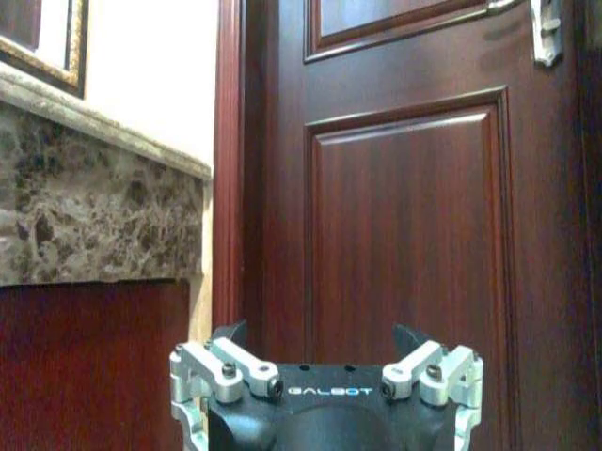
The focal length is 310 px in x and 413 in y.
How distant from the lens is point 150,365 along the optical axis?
2.186 feet

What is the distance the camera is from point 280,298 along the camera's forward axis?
0.805 m

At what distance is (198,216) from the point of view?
2.467 ft

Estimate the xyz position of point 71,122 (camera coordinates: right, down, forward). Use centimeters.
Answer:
(-35.3, -12.2, 45.8)

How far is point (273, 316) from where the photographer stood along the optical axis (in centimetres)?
81.0

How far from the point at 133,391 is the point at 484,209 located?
2.586 ft

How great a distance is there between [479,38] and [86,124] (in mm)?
777

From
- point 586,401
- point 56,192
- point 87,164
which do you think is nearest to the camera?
point 56,192

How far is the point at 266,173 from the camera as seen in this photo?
842 millimetres

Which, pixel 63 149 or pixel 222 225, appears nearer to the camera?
pixel 63 149

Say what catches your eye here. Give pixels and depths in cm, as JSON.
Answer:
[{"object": "marble-fronted counter", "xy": [95, 216], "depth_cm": 51.9}]

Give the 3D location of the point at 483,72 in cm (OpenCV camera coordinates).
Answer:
(38.9, -25.7, 66.2)

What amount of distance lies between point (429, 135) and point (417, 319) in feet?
1.031

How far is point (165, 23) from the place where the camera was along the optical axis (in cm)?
89.4

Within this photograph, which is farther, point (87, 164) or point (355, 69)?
point (355, 69)

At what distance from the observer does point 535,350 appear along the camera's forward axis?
593 mm

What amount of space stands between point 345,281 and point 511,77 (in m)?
0.488

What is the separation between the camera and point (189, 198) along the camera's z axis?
72.4 centimetres
